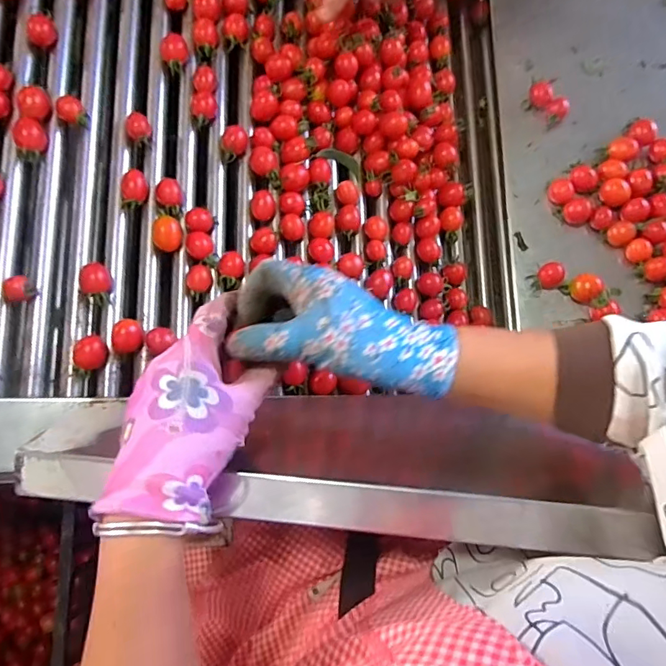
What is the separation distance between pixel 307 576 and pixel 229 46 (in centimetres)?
56.1

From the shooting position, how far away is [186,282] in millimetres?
479

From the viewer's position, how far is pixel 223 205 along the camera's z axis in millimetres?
515

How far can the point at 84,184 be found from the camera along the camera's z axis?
486 mm

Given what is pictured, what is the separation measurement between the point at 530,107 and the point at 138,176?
17.30 inches

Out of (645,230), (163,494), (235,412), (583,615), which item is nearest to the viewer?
(583,615)

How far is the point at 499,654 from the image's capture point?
217mm

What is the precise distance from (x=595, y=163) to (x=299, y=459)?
461mm

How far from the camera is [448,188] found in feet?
1.876

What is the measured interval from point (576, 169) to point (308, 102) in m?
0.303

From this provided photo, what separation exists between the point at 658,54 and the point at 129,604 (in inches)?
28.26

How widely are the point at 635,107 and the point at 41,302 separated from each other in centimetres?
64.9

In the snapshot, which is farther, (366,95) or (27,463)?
(366,95)

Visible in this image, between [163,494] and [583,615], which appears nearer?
[583,615]

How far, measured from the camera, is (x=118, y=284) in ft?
1.546

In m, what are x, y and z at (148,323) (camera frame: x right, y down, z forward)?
(-0.179, -0.009, 0.472)

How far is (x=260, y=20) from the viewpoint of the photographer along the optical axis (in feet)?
1.786

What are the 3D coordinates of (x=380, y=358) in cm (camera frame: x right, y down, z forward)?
(2.9, 1.6, 30.1)

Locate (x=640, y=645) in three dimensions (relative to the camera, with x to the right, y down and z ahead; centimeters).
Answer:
(12.9, 13.1, 20.5)

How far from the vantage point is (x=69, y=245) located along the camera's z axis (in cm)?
47.2

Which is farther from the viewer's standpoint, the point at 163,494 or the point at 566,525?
the point at 566,525

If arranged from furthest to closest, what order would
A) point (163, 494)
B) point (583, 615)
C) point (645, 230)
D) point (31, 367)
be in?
point (645, 230) > point (31, 367) > point (163, 494) > point (583, 615)

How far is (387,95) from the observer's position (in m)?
0.550
